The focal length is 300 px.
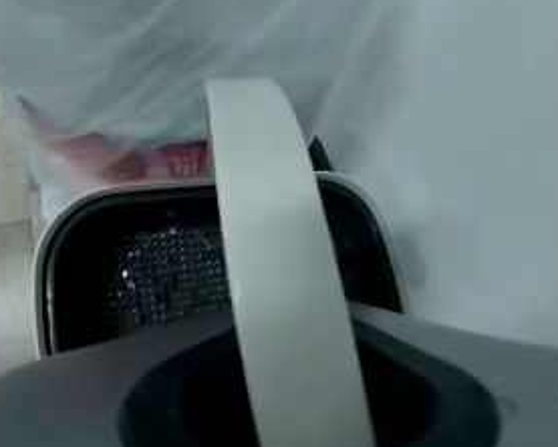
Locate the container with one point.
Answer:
[135,270]

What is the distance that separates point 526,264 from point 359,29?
10.03 inches

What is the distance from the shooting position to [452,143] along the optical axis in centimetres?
21.4

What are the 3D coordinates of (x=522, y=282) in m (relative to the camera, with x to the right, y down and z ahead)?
(0.180, 0.053, 0.195)

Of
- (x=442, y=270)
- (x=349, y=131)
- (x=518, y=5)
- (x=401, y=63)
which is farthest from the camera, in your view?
(x=349, y=131)

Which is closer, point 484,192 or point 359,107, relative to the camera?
point 484,192

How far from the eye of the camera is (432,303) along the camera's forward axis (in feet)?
0.932

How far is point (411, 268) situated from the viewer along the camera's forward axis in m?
0.296

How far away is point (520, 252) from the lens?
0.191 m

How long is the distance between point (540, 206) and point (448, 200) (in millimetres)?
76

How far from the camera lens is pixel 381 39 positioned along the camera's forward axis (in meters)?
0.234

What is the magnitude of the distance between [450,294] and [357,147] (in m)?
0.174

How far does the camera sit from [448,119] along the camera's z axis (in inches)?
8.24

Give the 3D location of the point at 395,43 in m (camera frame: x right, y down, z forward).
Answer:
(0.104, -0.155, 0.224)

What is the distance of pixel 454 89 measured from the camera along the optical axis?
0.195m

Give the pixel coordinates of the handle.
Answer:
(266,220)

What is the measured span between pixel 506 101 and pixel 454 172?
0.071 meters

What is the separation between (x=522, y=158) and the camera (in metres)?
0.168

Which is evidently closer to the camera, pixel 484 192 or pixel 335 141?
pixel 484 192
